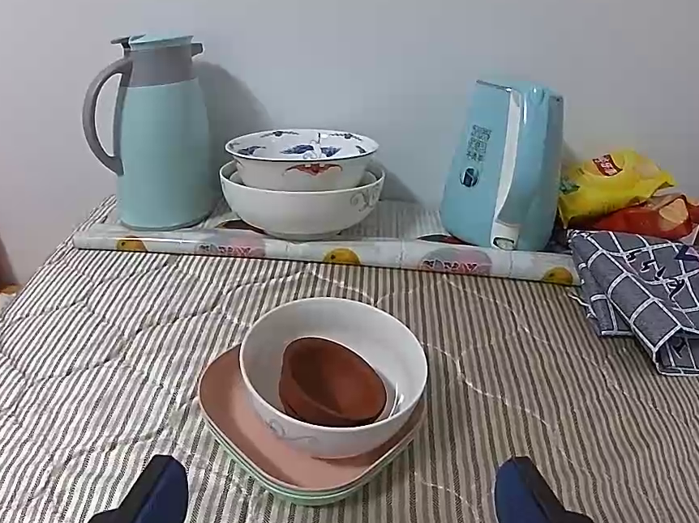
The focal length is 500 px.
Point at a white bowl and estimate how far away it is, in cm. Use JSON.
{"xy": [374, 334], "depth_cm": 35.8}
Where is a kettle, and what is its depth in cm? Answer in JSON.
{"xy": [504, 173], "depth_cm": 50.9}
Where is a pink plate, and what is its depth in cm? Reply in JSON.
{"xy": [220, 389], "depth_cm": 35.4}
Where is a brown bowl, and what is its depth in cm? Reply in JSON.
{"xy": [329, 385], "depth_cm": 32.4}
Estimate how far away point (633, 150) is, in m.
0.580
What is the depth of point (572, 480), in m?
0.334
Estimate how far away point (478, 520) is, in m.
0.312
